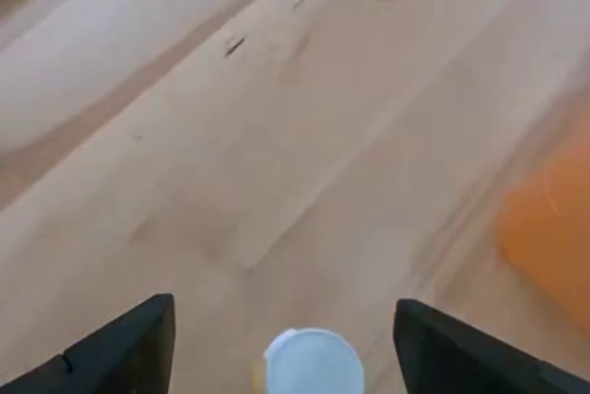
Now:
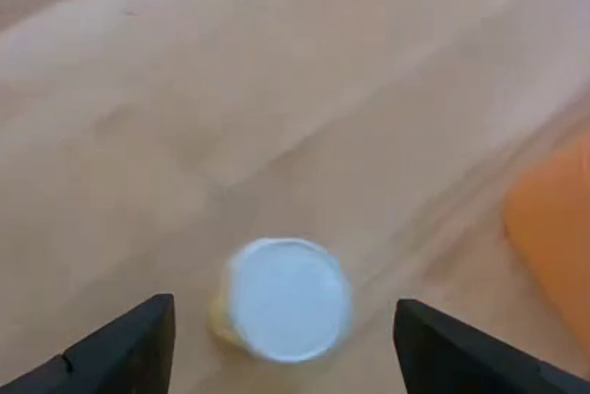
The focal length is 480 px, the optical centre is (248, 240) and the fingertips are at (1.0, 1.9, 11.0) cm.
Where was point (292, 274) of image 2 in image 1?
[313, 357]
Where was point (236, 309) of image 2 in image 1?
out of view
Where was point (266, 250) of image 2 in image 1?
[291, 341]
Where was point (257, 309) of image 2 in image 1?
[288, 391]
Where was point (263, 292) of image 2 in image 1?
[292, 376]
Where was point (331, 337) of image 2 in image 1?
out of view
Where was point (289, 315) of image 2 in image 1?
[315, 392]
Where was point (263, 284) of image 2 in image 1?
[291, 369]
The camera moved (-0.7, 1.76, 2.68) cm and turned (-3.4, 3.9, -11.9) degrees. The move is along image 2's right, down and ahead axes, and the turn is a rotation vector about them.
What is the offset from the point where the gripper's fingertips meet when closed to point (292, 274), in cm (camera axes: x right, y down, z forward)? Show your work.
In image 1: (313, 357)
Lens distortion: small
With the camera's turn undone = (313, 357) rotated by (3.4, -3.9, 11.9) degrees = (258, 334)
Shift in y = 334 - 274 = 60 px
Pixels from centre = 334 - 240 = 94 px
Depth = (focal length × move down - pixels from centre × move ahead) / shift = (480 × 1.76 - 94 × 2.68) / 60 = (844.8 - 251.92) / 60 = 592.88 / 60 = 9.9 cm
Right of the camera = (x - centre x) × depth / focal length = (292 - 248) × 9.9 / 480 = 0.9 cm
Down from the camera = (y - centre y) × depth / focal length = (274 - 240) × 9.9 / 480 = 0.7 cm
From the fingertips = (right, down, depth) - fingertips = (0.9, 0.7, 9.9) - (1.0, 1.9, 11.0) = (-0.1, -1.2, -1.1) cm
Would the fingertips close on that exact spot? maybe
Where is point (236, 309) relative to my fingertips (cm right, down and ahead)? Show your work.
In image 1: out of view, so can't triangulate
Estimated depth ≈ 9.8 cm
Right of the camera = (x - centre x) × depth / focal length = (236 - 248) × 9.8 / 480 = -0.2 cm
Down from the camera = (y - centre y) × depth / focal length = (309 - 240) × 9.8 / 480 = 1.4 cm
From the fingertips = (right, down, depth) - fingertips = (-0.2, 1.4, 9.8) - (1.0, 1.9, 11.0) = (-1.2, -0.5, -1.2) cm
Would the fingertips close on that exact spot? yes
